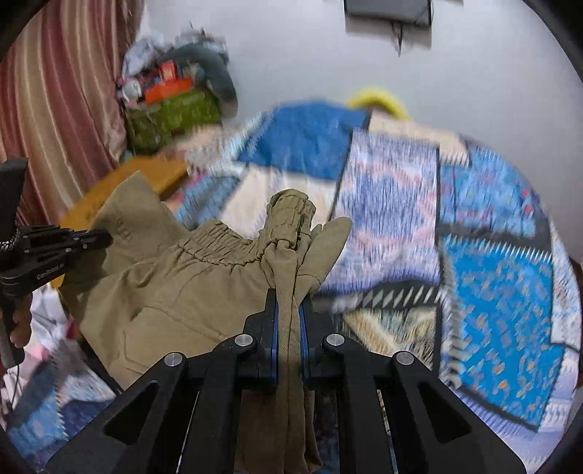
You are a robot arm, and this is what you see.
The distance separating the surface at (x=355, y=54) and the surface at (x=175, y=166) is roughly 1.008 m.
The surface at (x=239, y=113) is farther from the camera than the surface at (x=175, y=166) by 0.783 m.
In this image, the depth of the surface at (x=154, y=92) is roughly 0.905 m.
Measured from the camera, the surface at (x=444, y=154) is 0.328 m away.
